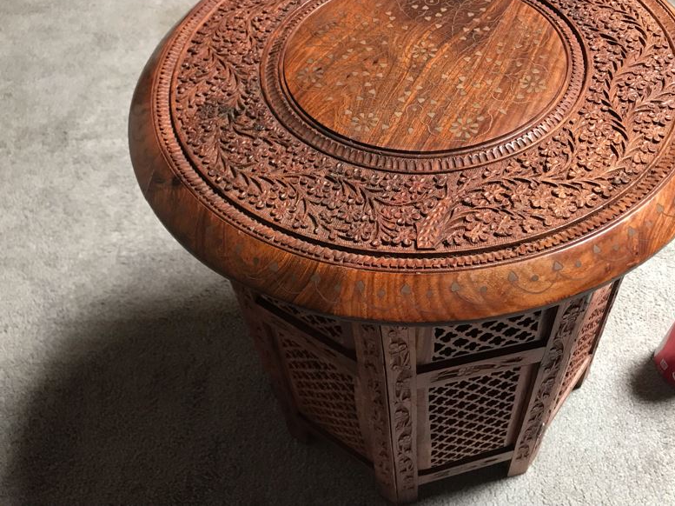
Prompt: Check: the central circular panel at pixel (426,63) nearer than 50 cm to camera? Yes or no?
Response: No.

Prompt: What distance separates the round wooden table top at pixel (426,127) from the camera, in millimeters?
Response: About 771 mm.

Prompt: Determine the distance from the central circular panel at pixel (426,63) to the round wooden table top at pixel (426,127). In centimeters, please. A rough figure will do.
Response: Best guess: 8 cm.

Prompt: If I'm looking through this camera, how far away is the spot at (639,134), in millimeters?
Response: It's about 761 mm away.

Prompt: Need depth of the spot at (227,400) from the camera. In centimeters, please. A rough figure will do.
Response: Close to 107 cm.

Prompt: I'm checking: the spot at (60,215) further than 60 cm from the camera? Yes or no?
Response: Yes.

